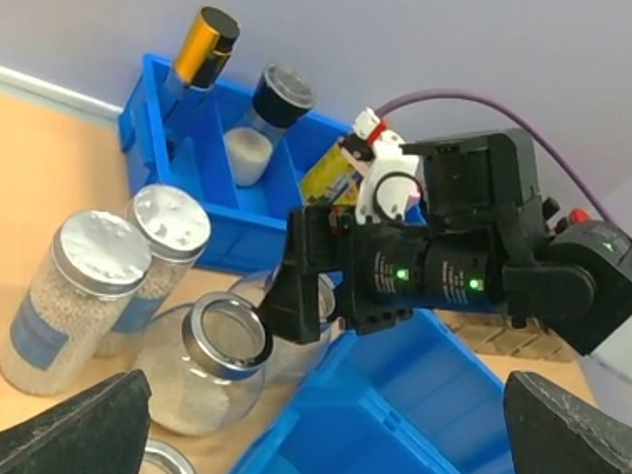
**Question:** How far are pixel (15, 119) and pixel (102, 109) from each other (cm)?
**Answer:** Approx. 10.1 cm

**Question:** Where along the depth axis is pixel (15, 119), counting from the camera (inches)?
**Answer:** Approx. 25.2 in

